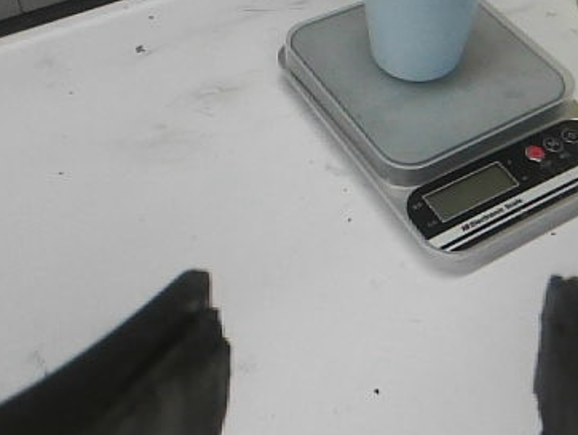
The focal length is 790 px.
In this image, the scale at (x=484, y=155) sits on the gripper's right.
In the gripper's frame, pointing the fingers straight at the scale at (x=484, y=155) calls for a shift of 5.9cm to the right and 9.1cm down.
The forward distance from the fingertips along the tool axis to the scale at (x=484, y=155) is 33.0cm.
